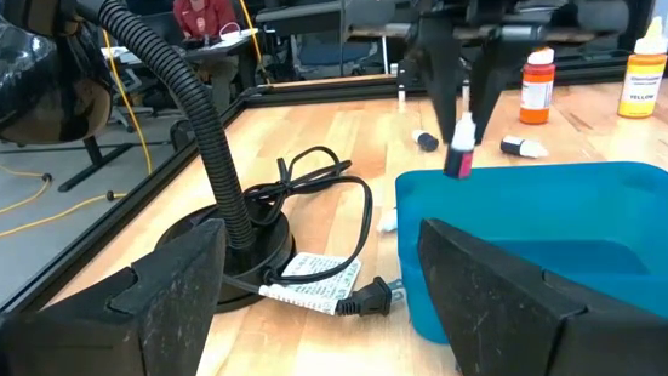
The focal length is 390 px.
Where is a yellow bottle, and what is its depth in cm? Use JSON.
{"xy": [646, 62], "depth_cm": 47.1}
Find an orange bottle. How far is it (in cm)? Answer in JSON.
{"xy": [538, 68], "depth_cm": 50.2}
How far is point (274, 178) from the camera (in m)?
0.509
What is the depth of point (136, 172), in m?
2.935
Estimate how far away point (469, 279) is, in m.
0.082
